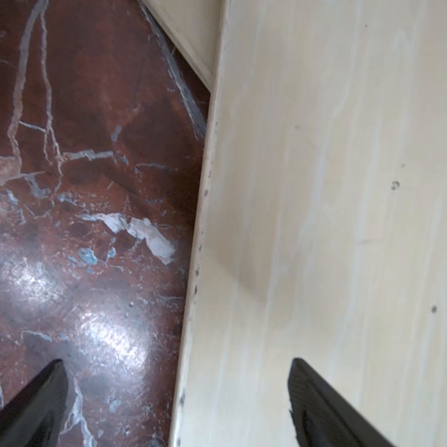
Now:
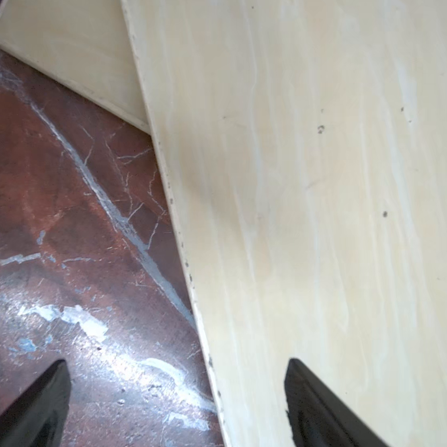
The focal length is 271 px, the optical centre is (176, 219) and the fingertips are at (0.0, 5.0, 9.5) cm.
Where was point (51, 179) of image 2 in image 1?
[134, 66]
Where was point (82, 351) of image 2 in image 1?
[145, 272]
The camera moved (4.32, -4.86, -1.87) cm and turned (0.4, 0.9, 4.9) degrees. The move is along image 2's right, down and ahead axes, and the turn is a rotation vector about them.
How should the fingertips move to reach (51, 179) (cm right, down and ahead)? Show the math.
Match in image 1: (134, 66)
Lens distortion: small
Without the rotation = (134, 66) rotated by (-0.4, -0.9, -4.9) degrees = (117, 72)
Shift in y = 72 - 179 = -107 px
Pixels from centre = 72 - 219 = -147 px
Depth = (focal length · move down - pixels from centre · move ahead) / shift = (271 · (-4.86) - (-147) · (-1.87)) / (-107) = (-1317.06 - 274.89) / (-107) = -1591.95 / (-107) = 14.9 cm
Right of the camera = (x - centre x) · depth / focal length = (51 - 176) · 14.9 / 271 = -6.9 cm
Down from the camera = (y - centre y) · depth / focal length = (179 - 219) · 14.9 / 271 = -2.2 cm
Offset = (right, down, depth) - fingertips = (-6.9, -2.2, 14.9) - (0.0, 5.0, 9.5) = (-6.9, -7.2, 5.4) cm
Between the fingers? no
